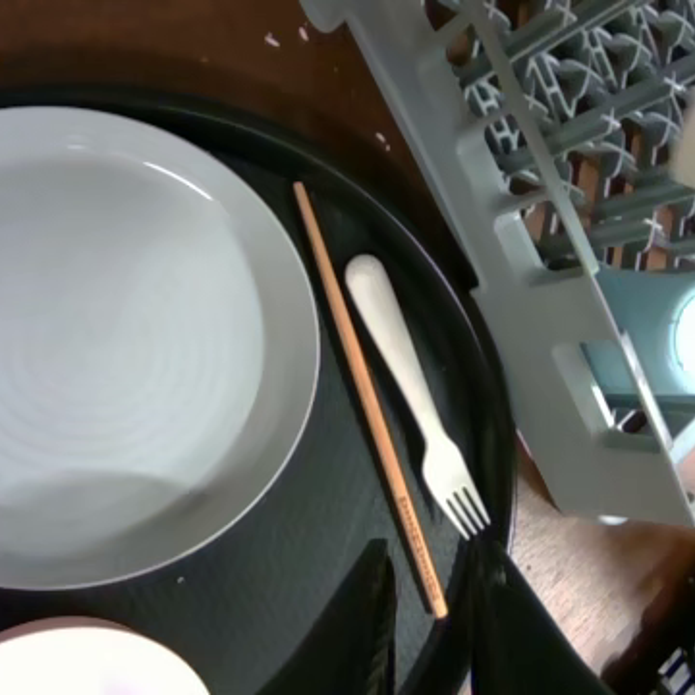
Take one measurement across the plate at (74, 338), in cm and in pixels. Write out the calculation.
Real span ≈ 18.8 cm
Opposite edges: (68, 109), (68, 587)
Span in the image = 587 − 109 = 478 px
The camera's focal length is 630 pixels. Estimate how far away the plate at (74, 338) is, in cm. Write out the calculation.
Depth = focal length × real span / span in the image = 630 × 18.8 / 478 = 24.8 cm
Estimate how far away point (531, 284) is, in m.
0.31
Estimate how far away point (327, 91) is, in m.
0.32
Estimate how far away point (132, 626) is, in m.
0.27
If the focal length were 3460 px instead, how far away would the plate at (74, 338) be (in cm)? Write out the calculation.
Depth = focal length × real span / span in the image = 3460 × 18.8 / 478 = 136.1 cm
